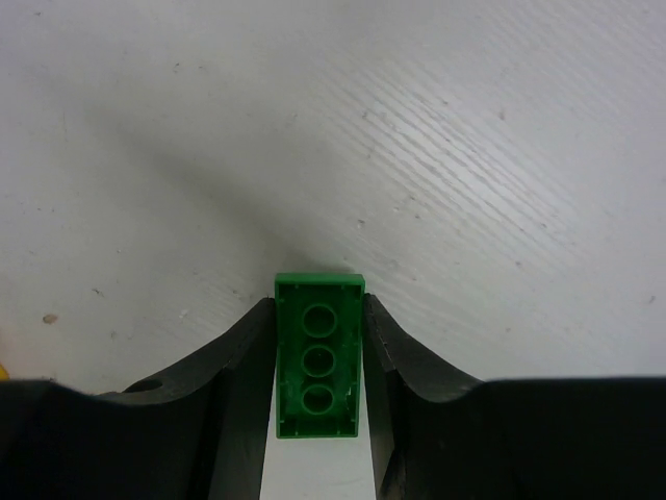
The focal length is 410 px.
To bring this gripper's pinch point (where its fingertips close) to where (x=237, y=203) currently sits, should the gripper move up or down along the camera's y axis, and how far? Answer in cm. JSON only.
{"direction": "up", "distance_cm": 3.7}

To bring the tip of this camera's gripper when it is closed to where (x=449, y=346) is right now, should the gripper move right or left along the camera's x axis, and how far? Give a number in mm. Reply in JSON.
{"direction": "right", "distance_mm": 52}

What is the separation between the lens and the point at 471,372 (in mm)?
171

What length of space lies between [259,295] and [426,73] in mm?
101

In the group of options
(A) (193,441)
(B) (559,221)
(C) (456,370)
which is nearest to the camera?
(A) (193,441)

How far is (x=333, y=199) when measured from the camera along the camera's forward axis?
0.152 metres

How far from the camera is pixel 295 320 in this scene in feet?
0.477

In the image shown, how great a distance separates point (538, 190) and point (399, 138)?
0.187 feet

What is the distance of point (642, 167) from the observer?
0.154 meters

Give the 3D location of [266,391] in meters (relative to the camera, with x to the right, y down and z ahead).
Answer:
(-0.020, 0.040, 0.120)

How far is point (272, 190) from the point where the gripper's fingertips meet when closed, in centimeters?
4.6

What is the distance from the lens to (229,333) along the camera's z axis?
107 mm

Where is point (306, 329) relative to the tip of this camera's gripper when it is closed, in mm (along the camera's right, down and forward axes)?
(-5, 7, -7)

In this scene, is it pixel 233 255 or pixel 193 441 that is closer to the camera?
pixel 193 441

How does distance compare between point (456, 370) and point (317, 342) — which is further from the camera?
point (317, 342)

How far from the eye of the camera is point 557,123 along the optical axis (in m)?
0.148

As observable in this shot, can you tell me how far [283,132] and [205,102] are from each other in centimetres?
2.9

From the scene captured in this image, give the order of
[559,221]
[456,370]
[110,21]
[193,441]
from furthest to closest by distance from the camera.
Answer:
[559,221]
[110,21]
[456,370]
[193,441]

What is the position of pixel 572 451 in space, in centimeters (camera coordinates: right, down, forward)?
(1.8, 1.5, 3.1)

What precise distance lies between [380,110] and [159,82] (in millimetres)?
77

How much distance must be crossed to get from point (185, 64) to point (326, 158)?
0.057m

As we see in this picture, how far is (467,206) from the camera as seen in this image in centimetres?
15.5

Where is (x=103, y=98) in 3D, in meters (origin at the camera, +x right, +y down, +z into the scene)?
(-0.080, -0.053, 0.140)

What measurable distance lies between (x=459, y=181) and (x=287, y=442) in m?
0.129

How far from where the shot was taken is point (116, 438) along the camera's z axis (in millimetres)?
46

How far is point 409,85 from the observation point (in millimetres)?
143
